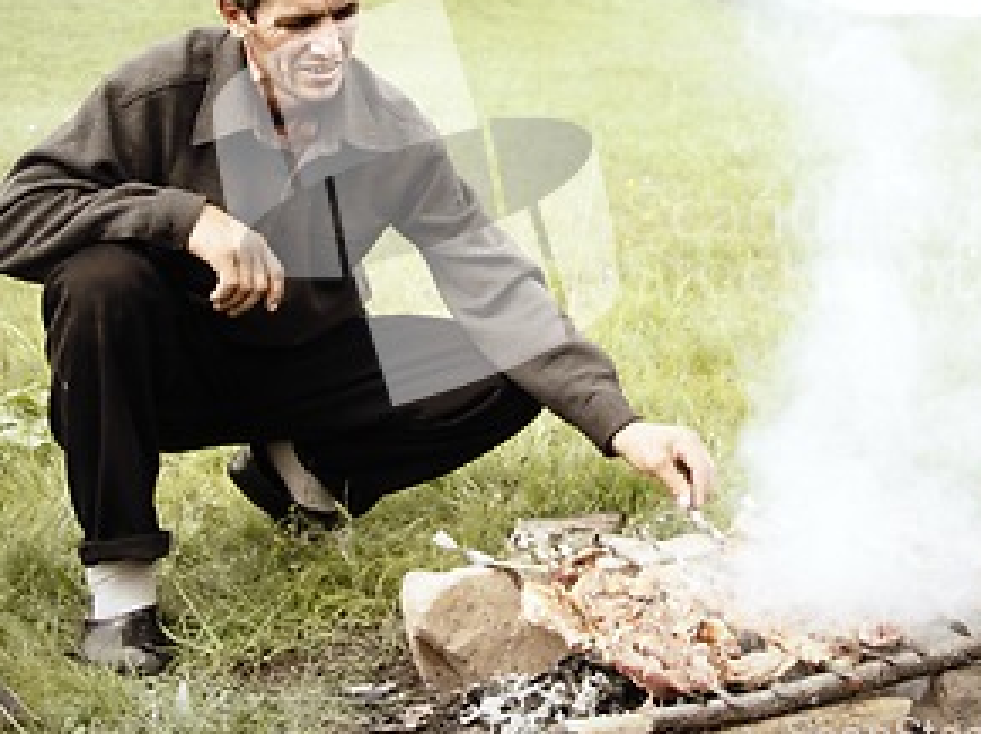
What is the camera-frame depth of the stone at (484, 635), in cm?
262.7
